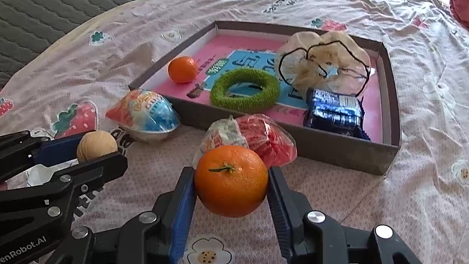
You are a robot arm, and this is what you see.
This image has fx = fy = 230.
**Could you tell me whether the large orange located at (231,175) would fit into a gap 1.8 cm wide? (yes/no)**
no

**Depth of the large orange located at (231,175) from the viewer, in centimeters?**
10.3

